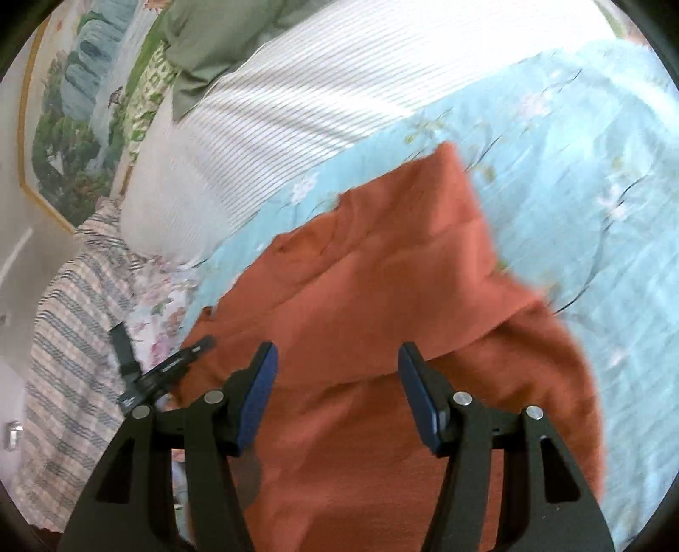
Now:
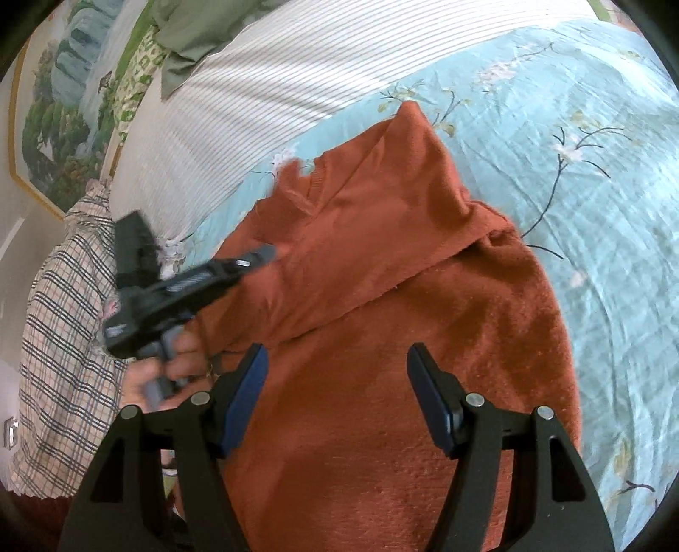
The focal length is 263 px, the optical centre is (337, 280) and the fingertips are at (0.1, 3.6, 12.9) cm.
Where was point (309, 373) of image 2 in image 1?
[339, 435]
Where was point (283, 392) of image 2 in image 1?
[311, 450]
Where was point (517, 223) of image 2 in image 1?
[563, 292]
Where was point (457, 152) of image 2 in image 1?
[497, 200]
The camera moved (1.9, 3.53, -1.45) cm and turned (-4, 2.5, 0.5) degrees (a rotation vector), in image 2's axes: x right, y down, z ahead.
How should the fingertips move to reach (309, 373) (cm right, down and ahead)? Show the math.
Same point in image 1: (339, 435)
Lens distortion: too large to triangulate
Estimated depth ≈ 21.3 cm
Right of the camera ≈ -2.4 cm
Down from the camera ≈ 7.9 cm
Offset = (right, down, depth) − fingertips = (-2.4, 7.9, 21.3) − (0.1, 3.6, 12.9) = (-2.5, 4.3, 8.4) cm
Would closing now pinch that exact spot? no
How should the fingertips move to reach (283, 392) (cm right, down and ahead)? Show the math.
Same point in image 1: (311, 450)
Lens distortion: too large to triangulate
Estimated depth ≈ 22.4 cm
Right of the camera ≈ -5.0 cm
Down from the camera ≈ 10.4 cm
Offset = (right, down, depth) − fingertips = (-5.0, 10.4, 22.4) − (0.1, 3.6, 12.9) = (-5.1, 6.8, 9.5) cm
Would closing now pinch that exact spot? no
